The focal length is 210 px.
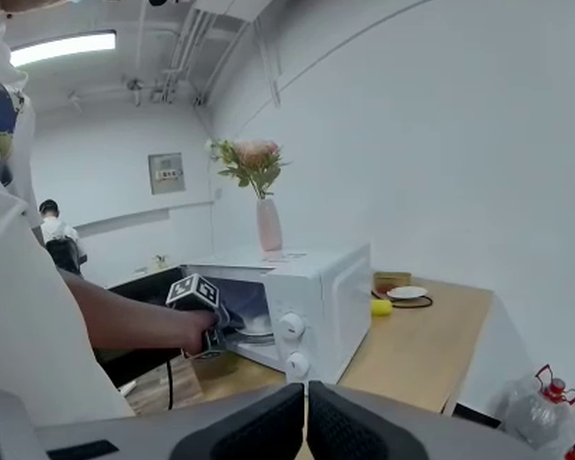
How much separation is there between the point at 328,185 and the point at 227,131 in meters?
1.943

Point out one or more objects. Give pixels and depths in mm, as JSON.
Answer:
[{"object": "microwave", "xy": [306, 292], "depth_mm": 285}, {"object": "dish", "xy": [255, 333], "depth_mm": 478}]

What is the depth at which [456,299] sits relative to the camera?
0.588 metres

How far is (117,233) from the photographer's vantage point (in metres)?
2.486

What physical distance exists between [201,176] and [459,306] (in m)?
3.463

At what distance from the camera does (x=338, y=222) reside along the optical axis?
1318 millimetres

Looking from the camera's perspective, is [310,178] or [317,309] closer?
[317,309]

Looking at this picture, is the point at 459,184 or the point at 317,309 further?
the point at 459,184

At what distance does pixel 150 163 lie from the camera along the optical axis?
2789mm

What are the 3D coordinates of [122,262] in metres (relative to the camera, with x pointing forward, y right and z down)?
(2.501, -2.239, 0.343)

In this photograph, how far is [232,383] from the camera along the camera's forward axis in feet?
1.240

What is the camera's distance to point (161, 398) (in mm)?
1092

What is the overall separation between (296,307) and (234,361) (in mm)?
306

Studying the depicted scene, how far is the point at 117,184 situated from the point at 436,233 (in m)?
3.446

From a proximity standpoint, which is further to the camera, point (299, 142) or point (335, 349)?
point (299, 142)

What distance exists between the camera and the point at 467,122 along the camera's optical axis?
26.45 inches

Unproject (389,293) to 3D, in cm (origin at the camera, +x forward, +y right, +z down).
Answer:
(70.3, 37.7, 22.6)

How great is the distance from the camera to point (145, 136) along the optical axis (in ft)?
8.972
